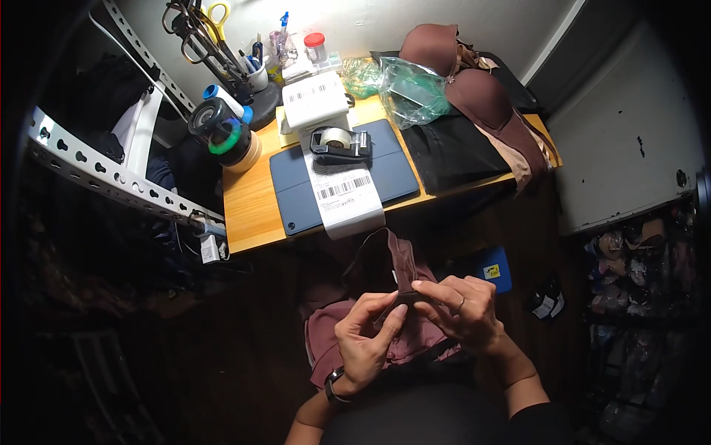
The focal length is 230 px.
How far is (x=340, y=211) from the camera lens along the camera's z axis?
1.209 feet

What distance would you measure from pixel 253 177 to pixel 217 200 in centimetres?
18.1

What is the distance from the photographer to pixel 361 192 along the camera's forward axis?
1.232ft

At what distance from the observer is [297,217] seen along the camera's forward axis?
14.55 inches

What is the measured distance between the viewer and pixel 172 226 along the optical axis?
0.43 m

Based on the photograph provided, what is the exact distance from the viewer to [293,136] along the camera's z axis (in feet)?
1.34

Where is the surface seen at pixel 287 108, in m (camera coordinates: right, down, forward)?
(-0.126, -0.191, 0.325)

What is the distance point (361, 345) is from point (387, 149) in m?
0.32

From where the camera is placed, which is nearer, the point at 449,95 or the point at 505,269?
the point at 449,95

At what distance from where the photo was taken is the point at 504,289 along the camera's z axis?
56.2 centimetres

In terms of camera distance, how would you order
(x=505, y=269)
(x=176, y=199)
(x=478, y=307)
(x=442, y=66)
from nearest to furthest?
(x=478, y=307) → (x=176, y=199) → (x=442, y=66) → (x=505, y=269)

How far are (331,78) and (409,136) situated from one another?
0.18m

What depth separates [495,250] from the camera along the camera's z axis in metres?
0.61

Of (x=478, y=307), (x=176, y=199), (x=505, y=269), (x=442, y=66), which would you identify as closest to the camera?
(x=478, y=307)

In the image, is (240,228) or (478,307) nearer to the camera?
(478,307)

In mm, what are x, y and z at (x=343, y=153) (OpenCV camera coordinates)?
(-33, -115, 357)

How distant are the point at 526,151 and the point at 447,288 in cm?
39.0

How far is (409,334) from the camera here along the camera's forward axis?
43.1cm

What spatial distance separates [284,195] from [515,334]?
1.33m

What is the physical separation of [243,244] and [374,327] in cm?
28.4

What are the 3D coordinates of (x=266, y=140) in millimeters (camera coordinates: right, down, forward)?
(-201, -173, 414)

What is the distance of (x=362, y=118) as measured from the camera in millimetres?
418

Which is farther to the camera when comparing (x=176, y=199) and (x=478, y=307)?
(x=176, y=199)
